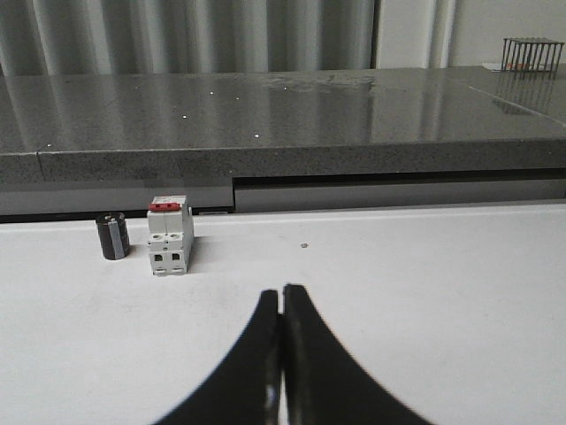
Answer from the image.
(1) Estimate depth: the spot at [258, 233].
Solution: Relative to the camera, the spot at [258, 233] sits at a depth of 534 mm.
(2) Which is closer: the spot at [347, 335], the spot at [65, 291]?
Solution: Depth-wise, of the spot at [347, 335] and the spot at [65, 291], the nearer is the spot at [347, 335].
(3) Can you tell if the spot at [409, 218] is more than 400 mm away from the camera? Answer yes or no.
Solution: yes
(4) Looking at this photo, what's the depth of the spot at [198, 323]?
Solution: In this image, the depth of the spot at [198, 323] is roughly 390 mm.
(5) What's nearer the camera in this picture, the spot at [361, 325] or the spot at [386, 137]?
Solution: Out of the spot at [361, 325] and the spot at [386, 137], closest to the camera is the spot at [361, 325].
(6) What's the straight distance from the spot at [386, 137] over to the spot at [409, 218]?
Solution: The spot at [409, 218] lies at a distance from the spot at [386, 137] of about 108 mm.
